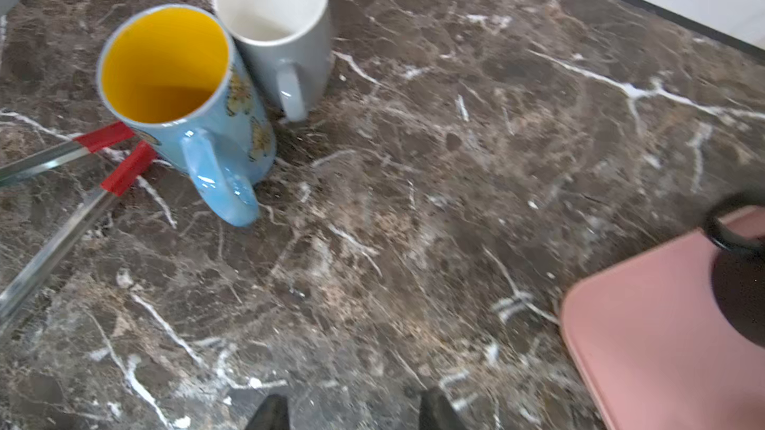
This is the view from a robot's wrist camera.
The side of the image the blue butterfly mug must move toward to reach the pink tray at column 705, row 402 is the right.
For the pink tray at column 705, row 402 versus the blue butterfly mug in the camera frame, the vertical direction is down.
